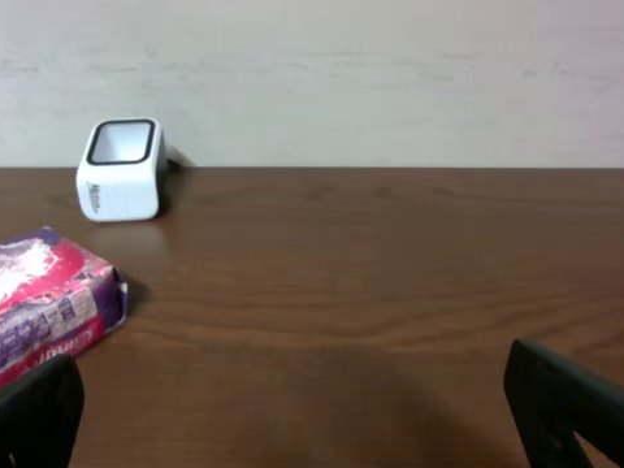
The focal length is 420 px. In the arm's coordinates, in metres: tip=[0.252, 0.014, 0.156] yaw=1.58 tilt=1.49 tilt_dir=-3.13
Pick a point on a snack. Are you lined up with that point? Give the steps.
Snack: pixel (22, 304)
Spot straight below the gripper: below the picture
Gap right in the picture ≈ -0.177 m
Gap up in the picture ≈ 0.153 m
Picture right, in the arm's axes = (cos(yaw), sin(yaw)) = (cos(1.58), sin(1.58)) = (-0.009, 1.000)
Picture up, in the arm's axes = (-sin(yaw), cos(yaw)) = (-1.000, -0.009)
Move = gap right · picture right + gap up · picture up = -0.177 · (-0.009, 1.000) + 0.153 · (-1.000, -0.009) = (-0.151, -0.178) m
New position = tip + move = (0.252, 0.014) + (-0.151, -0.178) = (0.101, -0.164) m
Length of the move = √((-0.151)² + (-0.178)²) = 0.233 m
Lined up (within 0.02 m)? 0.233 ≥ 0.02, so no
